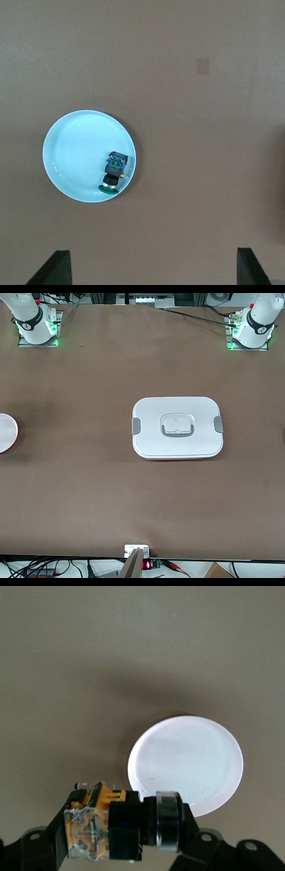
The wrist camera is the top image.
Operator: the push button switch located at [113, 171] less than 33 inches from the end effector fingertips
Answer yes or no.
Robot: yes
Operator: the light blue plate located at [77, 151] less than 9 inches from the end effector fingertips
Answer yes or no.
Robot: no
